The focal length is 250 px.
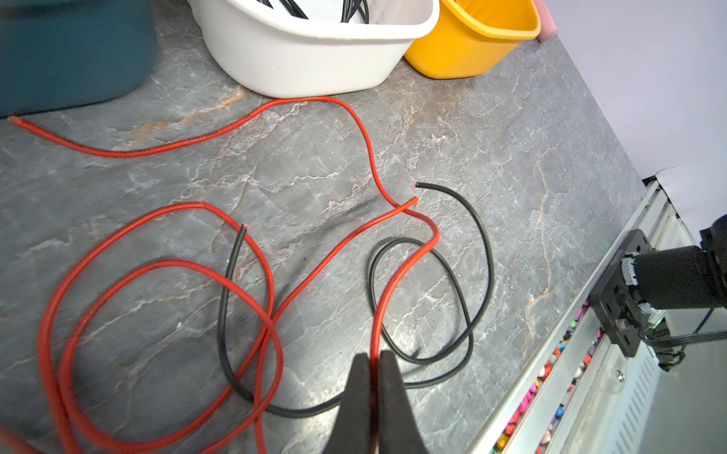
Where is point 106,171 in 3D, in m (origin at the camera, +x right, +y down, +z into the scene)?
(-0.130, -0.024, 0.126)

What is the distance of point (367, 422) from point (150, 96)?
0.613 ft

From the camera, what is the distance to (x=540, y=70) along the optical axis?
40.0 centimetres

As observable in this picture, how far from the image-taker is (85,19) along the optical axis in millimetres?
104

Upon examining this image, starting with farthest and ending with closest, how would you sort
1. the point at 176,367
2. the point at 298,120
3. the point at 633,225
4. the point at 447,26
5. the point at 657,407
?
the point at 633,225, the point at 657,407, the point at 447,26, the point at 298,120, the point at 176,367

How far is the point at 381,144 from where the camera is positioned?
0.209 m

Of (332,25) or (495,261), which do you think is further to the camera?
(495,261)

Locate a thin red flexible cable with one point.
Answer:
(387, 290)

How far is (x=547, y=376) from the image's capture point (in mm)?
223

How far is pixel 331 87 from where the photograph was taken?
0.182m

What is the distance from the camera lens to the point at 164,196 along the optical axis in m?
0.134

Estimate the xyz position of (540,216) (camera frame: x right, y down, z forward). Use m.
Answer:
(0.190, -0.007, 0.282)

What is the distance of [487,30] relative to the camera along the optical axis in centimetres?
20.5

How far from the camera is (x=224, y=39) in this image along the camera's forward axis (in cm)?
13.5

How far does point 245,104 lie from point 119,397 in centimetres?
15.6

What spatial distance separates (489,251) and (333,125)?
16.5 cm

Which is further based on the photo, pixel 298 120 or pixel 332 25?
pixel 298 120

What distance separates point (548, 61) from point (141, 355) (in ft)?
1.947
